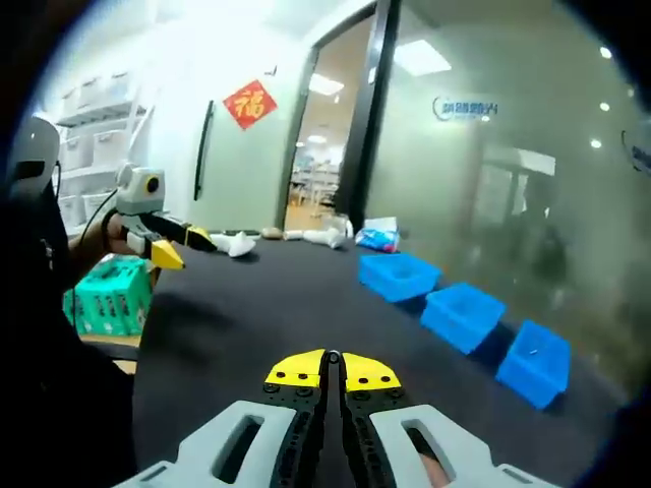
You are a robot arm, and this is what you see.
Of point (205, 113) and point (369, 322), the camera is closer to point (369, 322).
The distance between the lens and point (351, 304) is 14.5 inches.
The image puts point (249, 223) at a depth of 66.1 inches.
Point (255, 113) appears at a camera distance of 53.4 inches.
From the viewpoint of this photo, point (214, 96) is 45.3 inches away.
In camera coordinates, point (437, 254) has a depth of 24.2 inches.
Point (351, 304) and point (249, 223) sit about 60.6 inches from each other.
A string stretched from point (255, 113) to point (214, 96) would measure 15.7 inches.
